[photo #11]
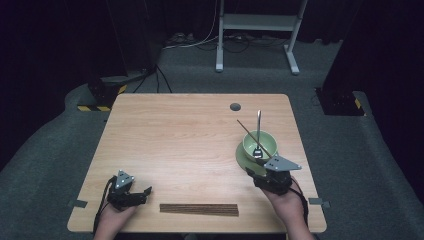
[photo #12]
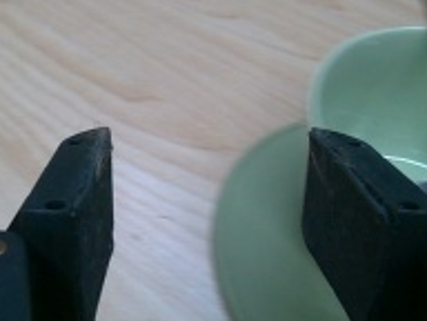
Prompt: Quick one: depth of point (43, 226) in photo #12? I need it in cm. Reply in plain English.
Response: Point (43, 226) in photo #12 sits about 7.1 cm away.

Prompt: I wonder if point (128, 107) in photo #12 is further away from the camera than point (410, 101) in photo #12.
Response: Yes

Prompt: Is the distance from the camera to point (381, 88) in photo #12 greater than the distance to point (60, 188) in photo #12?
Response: Yes

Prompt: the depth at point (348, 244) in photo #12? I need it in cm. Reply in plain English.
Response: Estimated at 8.8 cm.

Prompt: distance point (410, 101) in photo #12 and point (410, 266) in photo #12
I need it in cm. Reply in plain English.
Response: My estimate is 15.7 cm.

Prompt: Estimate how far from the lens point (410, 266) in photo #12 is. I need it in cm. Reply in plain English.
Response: I'd estimate 7.8 cm.

